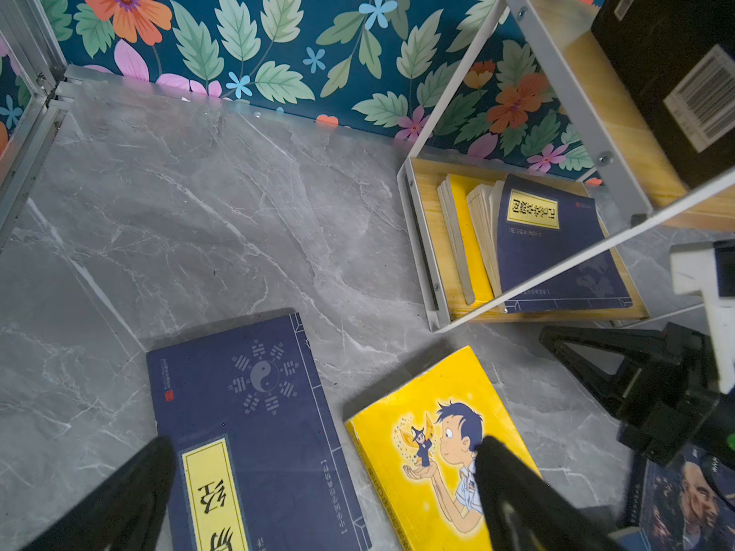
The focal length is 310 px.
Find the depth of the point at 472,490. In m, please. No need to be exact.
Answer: 0.28 metres
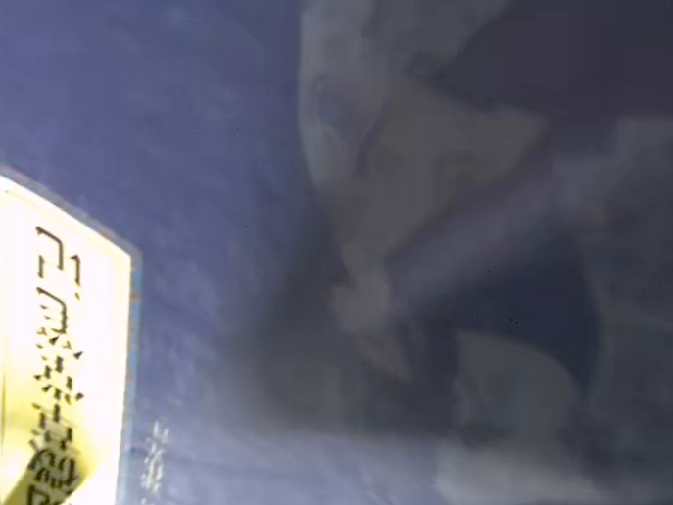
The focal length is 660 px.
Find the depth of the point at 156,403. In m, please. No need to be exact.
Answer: 0.11 metres
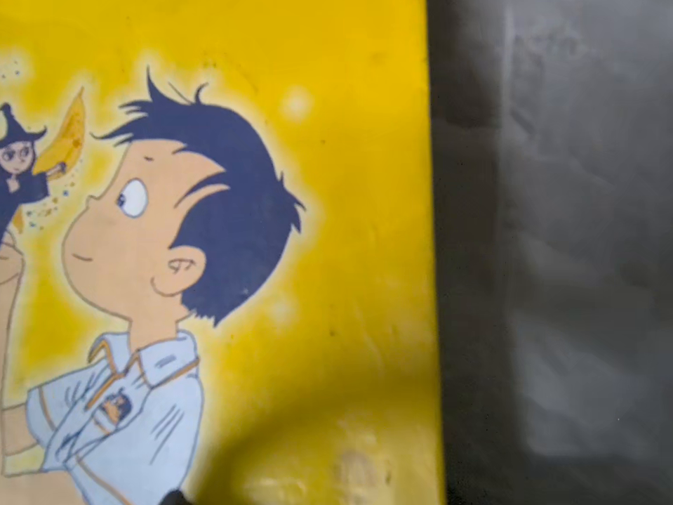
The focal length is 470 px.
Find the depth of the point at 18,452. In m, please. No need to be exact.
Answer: 0.10 metres
